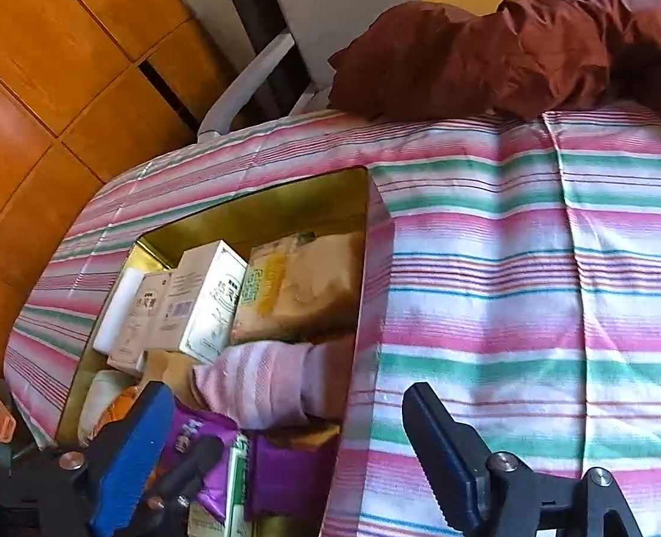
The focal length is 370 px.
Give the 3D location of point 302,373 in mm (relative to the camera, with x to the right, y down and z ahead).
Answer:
(-15, 58, 196)

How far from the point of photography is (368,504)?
0.174m

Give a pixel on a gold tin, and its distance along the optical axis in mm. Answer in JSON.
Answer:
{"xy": [264, 202], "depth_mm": 309}

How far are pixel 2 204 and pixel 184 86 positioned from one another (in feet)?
2.462

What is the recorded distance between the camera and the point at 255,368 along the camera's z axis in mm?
200

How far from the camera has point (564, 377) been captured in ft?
0.558

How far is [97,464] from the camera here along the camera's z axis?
6.4 cm

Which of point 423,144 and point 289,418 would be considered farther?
point 423,144

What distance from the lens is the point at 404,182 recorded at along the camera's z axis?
30.8 cm

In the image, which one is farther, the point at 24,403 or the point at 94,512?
the point at 24,403

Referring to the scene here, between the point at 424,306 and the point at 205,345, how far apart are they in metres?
0.154

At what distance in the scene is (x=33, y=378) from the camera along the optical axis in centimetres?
40.8

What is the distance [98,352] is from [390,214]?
303 mm

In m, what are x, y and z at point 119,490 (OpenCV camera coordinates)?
(-0.049, 0.053, 0.064)

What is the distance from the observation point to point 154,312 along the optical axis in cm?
27.3

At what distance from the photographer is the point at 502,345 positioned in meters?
0.201

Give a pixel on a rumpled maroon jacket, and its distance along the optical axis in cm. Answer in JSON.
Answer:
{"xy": [556, 47], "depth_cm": 22.3}

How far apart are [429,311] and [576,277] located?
10.4 cm

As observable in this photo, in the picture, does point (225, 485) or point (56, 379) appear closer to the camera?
point (225, 485)

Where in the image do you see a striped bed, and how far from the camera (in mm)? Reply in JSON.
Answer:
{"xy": [556, 286], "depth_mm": 202}
